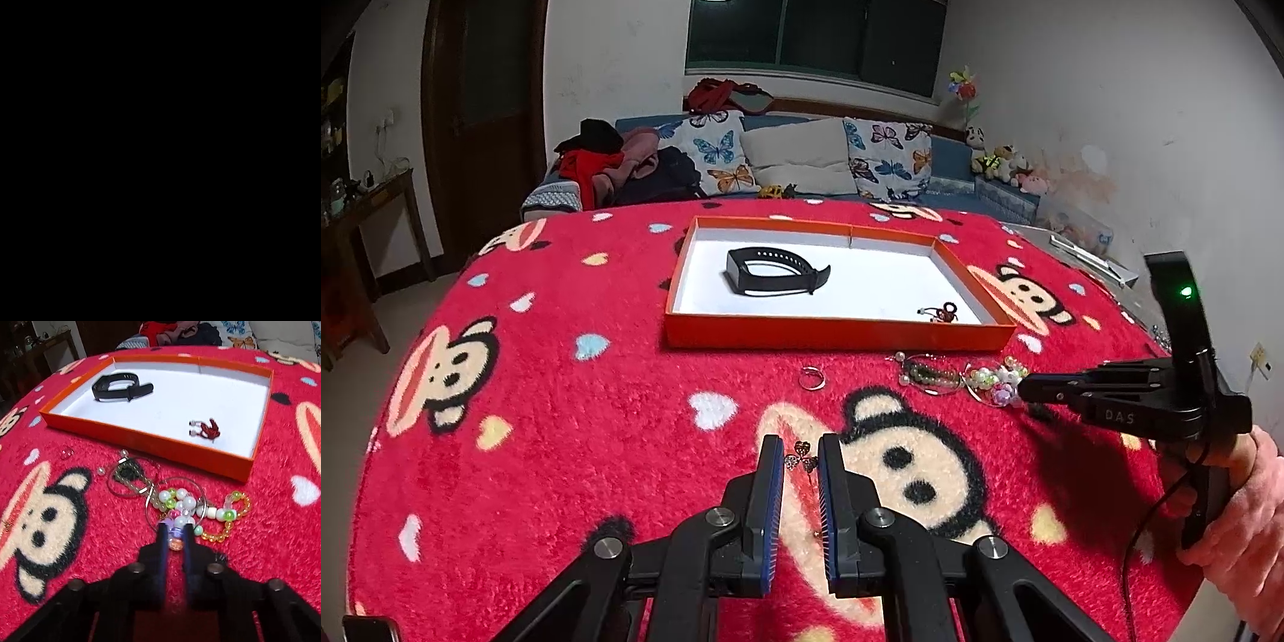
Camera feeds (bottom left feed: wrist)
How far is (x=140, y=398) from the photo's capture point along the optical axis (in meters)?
0.26

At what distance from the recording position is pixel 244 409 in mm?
210

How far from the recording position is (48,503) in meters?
0.18

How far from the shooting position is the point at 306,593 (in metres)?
0.09

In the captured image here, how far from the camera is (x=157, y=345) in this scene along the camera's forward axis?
116.3 centimetres

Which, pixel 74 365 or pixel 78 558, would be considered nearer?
pixel 78 558

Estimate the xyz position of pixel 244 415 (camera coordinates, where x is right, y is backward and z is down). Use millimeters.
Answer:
(97, -204, -78)

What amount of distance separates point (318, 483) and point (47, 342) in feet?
8.62

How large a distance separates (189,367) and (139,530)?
0.27m

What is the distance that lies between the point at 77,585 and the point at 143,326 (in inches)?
64.76

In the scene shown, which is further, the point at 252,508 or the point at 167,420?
the point at 167,420

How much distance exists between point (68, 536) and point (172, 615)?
10.6 cm

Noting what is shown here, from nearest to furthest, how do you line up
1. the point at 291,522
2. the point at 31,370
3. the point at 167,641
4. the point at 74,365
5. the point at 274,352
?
the point at 167,641, the point at 291,522, the point at 74,365, the point at 274,352, the point at 31,370

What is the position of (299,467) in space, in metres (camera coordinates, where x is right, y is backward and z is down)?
(0.132, -0.153, -0.013)

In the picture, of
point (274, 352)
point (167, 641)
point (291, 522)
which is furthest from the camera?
point (274, 352)

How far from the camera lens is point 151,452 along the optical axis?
0.19 metres

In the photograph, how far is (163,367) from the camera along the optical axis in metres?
0.30

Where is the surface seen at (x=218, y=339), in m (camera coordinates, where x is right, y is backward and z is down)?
(0.394, -1.109, -1.026)

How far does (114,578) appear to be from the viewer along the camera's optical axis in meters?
0.07

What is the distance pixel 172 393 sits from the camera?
25.3 centimetres

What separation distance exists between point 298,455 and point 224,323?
164.7 cm
